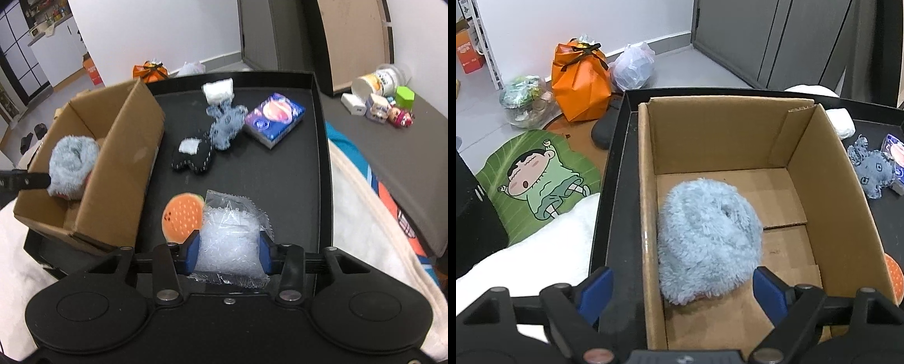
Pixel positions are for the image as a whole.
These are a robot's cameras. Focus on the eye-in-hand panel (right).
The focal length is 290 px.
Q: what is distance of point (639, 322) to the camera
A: Approximately 0.216 metres.
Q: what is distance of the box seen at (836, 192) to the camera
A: Approximately 0.211 metres.
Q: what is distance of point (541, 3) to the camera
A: Approximately 0.813 metres.
